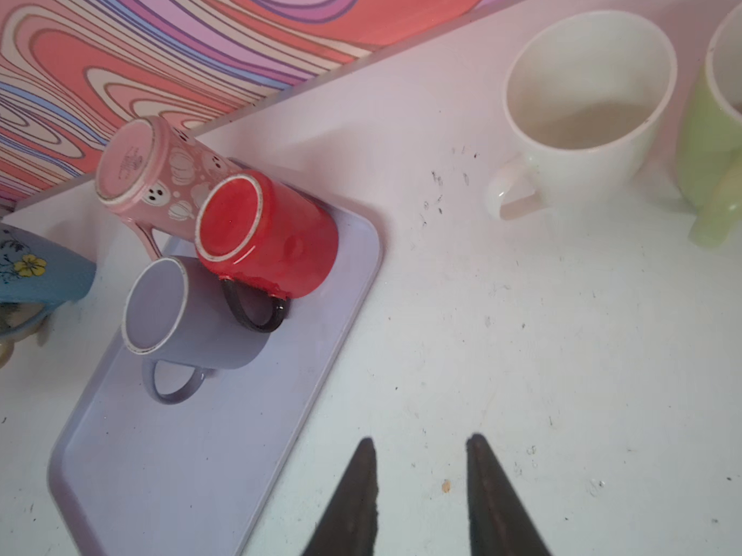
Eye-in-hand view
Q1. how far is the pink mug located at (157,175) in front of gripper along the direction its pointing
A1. around 22.6 cm

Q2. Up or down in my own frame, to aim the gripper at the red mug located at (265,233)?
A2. down

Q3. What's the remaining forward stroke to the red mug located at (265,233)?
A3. around 18.2 cm

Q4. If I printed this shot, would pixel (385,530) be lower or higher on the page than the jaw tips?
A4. lower

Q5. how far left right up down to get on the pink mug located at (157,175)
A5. left: 20.3 cm, then up: 0.6 cm

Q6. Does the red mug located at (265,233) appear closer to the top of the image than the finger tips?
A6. yes

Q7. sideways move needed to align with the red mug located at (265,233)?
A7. left: 10.7 cm

